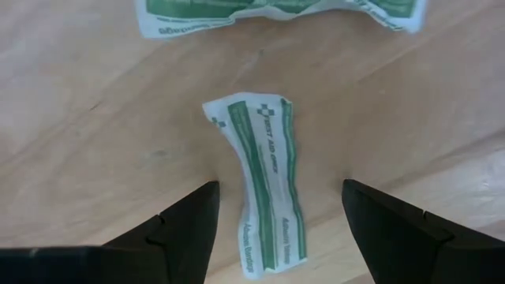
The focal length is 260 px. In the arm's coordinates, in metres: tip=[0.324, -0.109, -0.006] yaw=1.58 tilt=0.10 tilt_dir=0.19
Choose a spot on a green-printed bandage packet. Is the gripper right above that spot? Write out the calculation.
Green-printed bandage packet: at (251, 117)
Where the gripper would land: (278, 189)
Gap right in the image ≈ -0.011 m
Gap up in the image ≈ 0.033 m
Image right, in the arm's axes = (cos(yaw), sin(yaw)) = (cos(1.58), sin(1.58)) = (-0.009, 1.000)
Image up, in the arm's axes = (-sin(yaw), cos(yaw)) = (-1.000, -0.009)
Move = gap right × image right + gap up × image up = -0.011 × (-0.009, 1.000) + 0.033 × (-1.000, -0.009) = (-0.033, -0.011) m
Goal = tip + move = (0.324, -0.109) + (-0.033, -0.011) = (0.291, -0.120) m
Length of the move = √((-0.033)² + (-0.011)²) = 0.035 m
Lined up (within 0.02 m)? 0.035 ≥ 0.02, so no
